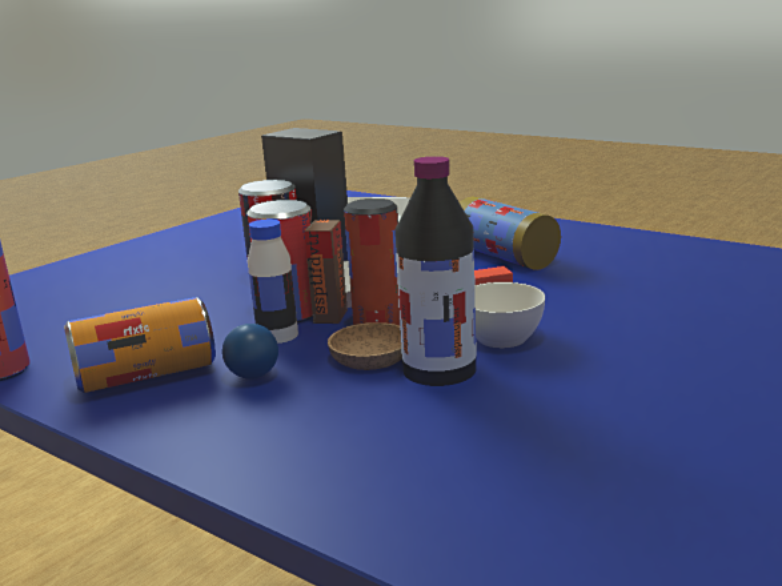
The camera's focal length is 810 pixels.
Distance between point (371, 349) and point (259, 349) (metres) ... 0.115 m
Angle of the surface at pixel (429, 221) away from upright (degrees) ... 29°
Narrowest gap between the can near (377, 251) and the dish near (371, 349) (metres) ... 0.005 m
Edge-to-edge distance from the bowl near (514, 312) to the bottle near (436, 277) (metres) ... 0.016 m
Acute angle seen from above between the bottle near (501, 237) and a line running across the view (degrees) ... 55°
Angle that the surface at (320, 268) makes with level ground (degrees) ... 90°
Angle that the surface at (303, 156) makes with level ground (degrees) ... 90°
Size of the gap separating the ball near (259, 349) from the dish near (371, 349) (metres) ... 0.047 m
